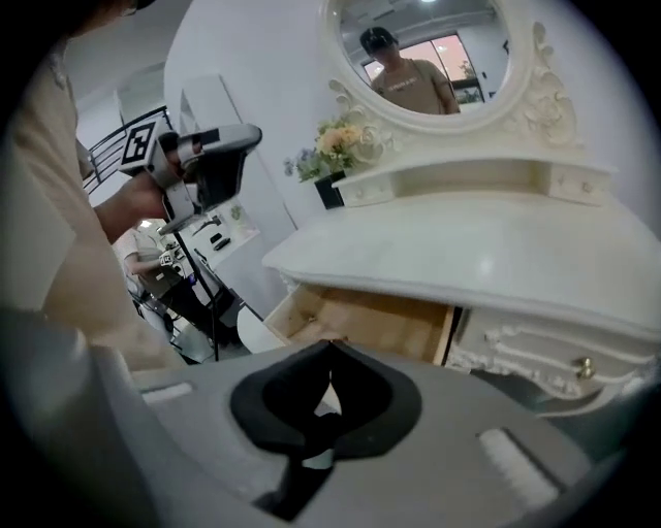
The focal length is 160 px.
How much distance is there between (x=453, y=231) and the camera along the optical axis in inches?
8.81

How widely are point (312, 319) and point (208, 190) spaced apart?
33.8 cm

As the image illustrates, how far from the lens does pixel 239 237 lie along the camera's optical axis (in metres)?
1.020

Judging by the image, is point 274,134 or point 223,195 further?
point 274,134

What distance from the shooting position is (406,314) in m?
0.277

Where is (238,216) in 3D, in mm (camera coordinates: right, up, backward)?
(-913, 451, -1396)

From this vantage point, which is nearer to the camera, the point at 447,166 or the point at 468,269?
the point at 468,269

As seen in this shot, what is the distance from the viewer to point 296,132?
1.916 feet

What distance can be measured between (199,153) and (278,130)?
0.752 meters

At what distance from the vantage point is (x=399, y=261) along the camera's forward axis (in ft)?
0.774

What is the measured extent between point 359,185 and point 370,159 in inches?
5.15

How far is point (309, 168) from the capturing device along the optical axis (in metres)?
0.590

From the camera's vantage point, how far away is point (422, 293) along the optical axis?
0.609 ft

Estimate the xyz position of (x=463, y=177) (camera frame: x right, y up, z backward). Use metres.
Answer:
(0.337, 0.210, -0.293)

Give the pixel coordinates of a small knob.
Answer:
(585, 364)

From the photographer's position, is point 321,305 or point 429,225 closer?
point 429,225

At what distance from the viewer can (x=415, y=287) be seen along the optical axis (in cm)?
19.3

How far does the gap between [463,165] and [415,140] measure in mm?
155
